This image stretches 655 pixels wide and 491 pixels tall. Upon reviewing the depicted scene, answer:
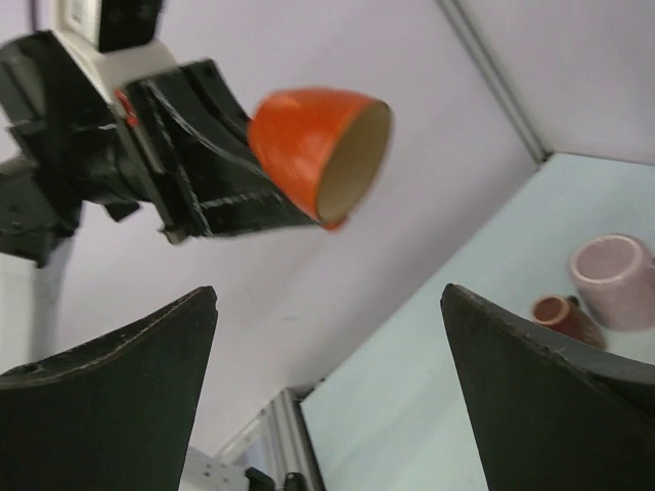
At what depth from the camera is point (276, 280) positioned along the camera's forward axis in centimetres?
77.2

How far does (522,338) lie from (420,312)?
0.663 m

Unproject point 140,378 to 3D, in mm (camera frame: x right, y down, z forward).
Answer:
(-43, 32, 92)

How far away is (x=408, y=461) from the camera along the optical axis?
1.772ft

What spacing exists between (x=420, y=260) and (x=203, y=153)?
2.161 feet

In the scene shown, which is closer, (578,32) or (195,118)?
(195,118)

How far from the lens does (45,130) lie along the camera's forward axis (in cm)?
27.5

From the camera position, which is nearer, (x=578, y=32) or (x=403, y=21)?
(x=578, y=32)

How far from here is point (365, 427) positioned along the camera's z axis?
635 millimetres

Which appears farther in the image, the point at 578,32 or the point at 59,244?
the point at 578,32

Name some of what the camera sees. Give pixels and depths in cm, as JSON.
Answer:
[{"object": "mug", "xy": [311, 148], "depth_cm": 17.4}]

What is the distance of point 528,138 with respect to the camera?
0.782 metres

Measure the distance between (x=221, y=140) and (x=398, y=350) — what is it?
1.868 ft

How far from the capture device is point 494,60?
0.706 metres

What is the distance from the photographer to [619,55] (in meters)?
0.512

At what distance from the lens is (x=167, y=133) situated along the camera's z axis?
0.228 metres

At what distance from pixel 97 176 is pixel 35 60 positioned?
0.076 m

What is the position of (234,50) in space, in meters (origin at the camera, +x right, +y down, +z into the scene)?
(-0.143, -0.298, 0.623)
